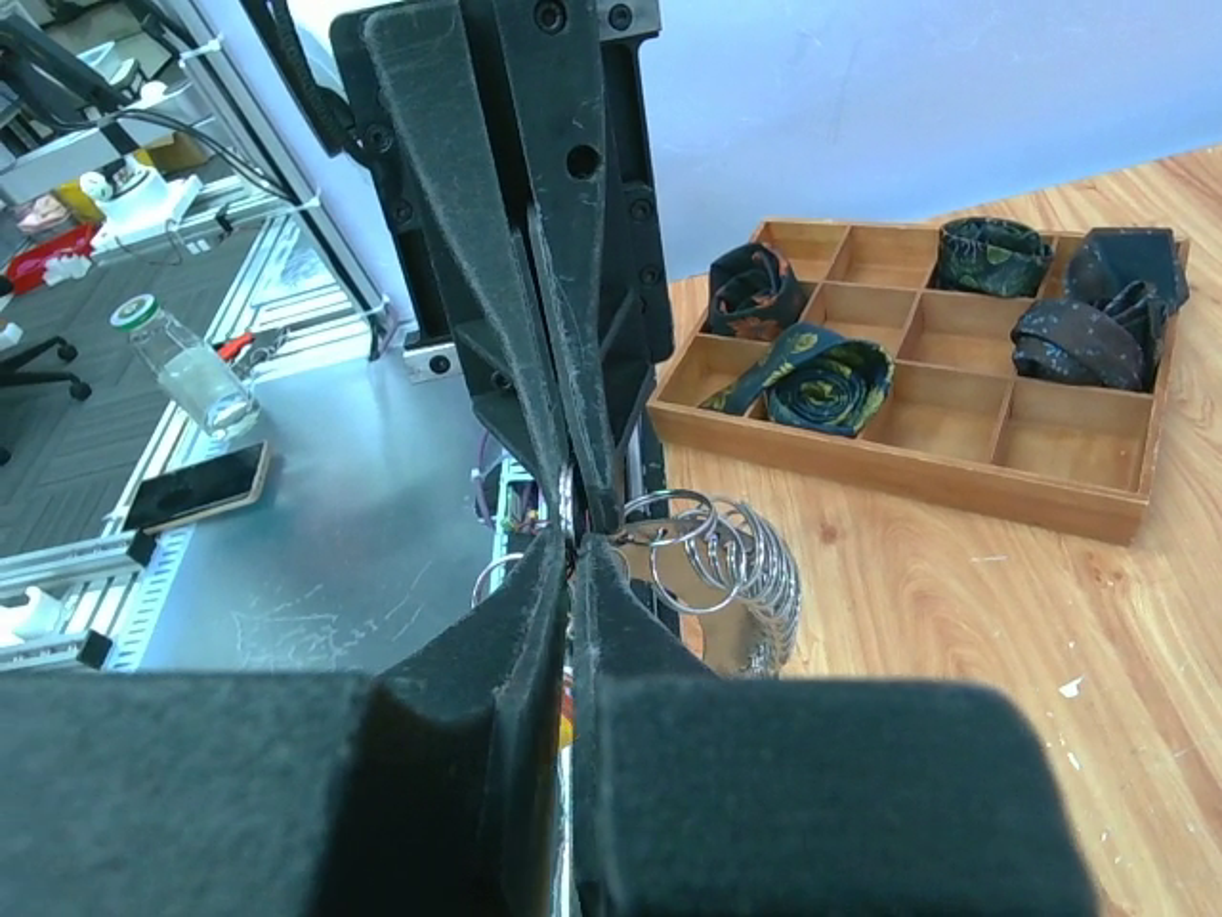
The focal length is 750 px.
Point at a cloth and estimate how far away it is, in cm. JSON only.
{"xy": [821, 381], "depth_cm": 58.0}
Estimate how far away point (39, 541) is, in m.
2.21
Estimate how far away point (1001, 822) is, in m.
0.03
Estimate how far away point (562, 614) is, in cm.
10.2
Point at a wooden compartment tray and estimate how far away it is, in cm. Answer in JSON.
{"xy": [978, 438], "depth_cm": 54.7}
